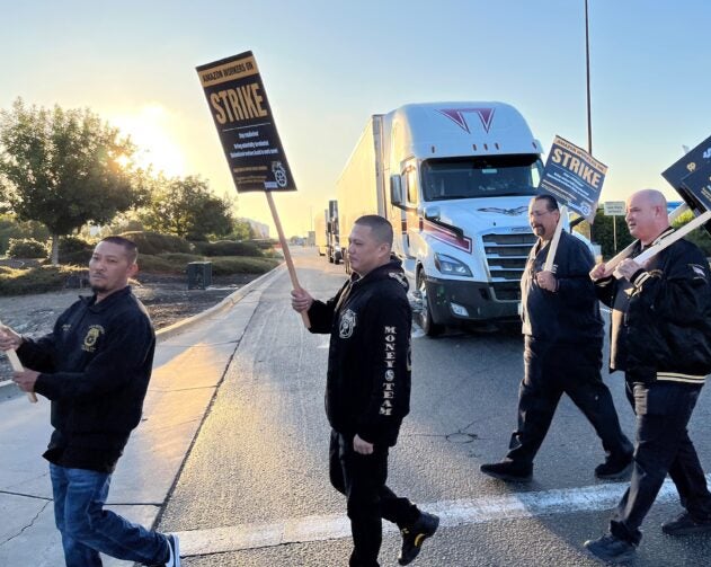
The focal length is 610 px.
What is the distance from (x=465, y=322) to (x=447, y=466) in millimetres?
4613

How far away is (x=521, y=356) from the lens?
8.11 meters

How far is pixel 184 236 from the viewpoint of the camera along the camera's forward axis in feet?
148

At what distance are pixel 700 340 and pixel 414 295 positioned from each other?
7.11 m

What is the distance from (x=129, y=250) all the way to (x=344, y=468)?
4.82 ft

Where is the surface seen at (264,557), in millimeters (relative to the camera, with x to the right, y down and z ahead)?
(-502, 1506, 3355)

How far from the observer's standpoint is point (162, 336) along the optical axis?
1030cm

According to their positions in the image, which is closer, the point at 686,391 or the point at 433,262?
the point at 686,391

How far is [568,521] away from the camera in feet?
11.8

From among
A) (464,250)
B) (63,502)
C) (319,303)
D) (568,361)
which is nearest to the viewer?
(63,502)

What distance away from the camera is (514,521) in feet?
11.9

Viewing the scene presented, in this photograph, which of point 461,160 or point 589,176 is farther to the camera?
point 461,160

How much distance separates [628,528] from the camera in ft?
10.4

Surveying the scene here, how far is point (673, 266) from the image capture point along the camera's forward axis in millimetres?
3094

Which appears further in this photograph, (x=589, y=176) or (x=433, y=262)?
(x=433, y=262)

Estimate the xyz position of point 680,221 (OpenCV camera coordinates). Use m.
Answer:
(12.39, -2.37, 23.29)

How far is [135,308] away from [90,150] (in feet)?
82.5

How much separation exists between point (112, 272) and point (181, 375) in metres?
5.17

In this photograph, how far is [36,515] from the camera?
3913 mm

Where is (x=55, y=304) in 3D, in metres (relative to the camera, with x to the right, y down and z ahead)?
(-6.70, 0.48, 13.65)

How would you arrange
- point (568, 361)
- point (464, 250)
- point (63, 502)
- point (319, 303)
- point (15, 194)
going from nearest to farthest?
point (63, 502) → point (319, 303) → point (568, 361) → point (464, 250) → point (15, 194)

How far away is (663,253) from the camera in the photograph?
317 centimetres

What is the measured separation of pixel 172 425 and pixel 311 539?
2.66m
